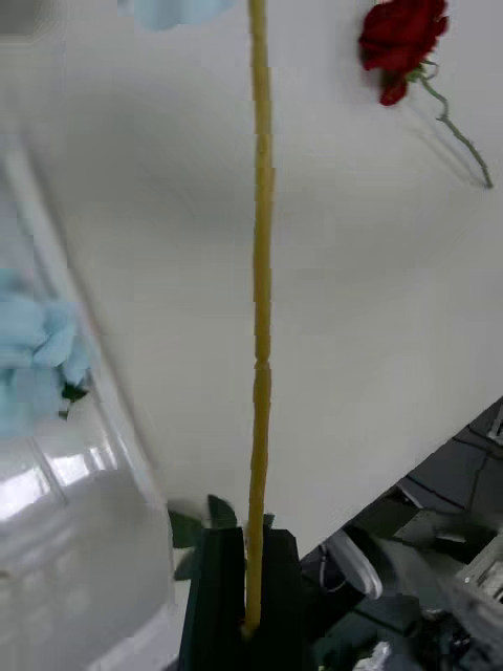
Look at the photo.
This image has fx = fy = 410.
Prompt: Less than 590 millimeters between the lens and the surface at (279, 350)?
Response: yes

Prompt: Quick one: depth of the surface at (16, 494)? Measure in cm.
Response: about 32.7 centimeters

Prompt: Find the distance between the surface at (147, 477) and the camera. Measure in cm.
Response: about 34.9 centimeters

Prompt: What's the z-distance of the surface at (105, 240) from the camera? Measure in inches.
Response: about 13.2 inches

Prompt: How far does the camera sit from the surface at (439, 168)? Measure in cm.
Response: about 52.6 centimeters

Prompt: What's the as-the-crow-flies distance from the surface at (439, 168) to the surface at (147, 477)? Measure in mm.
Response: about 505 millimeters

